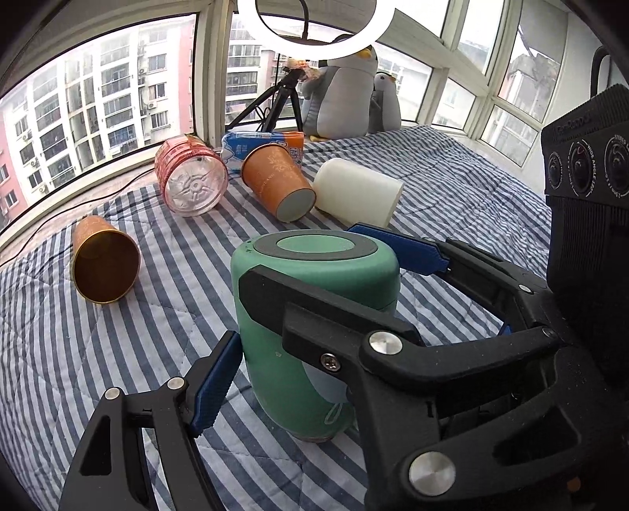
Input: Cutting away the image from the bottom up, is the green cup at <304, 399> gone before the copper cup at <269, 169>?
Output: Yes
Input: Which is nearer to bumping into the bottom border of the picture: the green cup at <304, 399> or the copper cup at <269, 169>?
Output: The green cup
